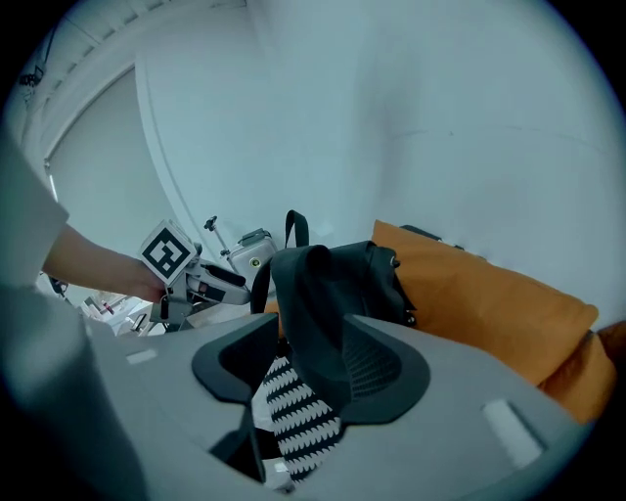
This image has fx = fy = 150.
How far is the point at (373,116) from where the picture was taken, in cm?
39.1 centimeters
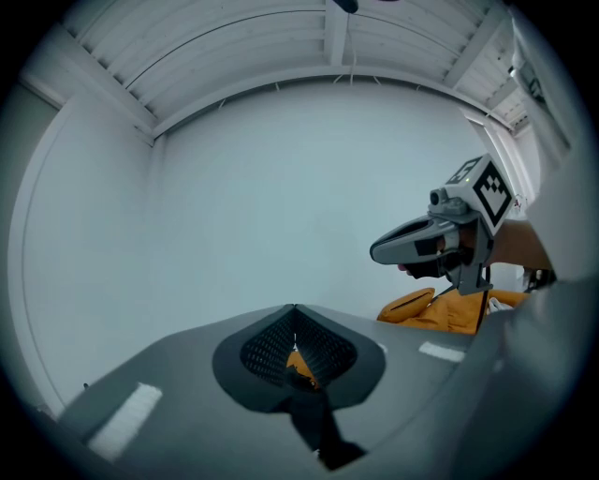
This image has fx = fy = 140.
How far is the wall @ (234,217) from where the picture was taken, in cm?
88.0 centimeters
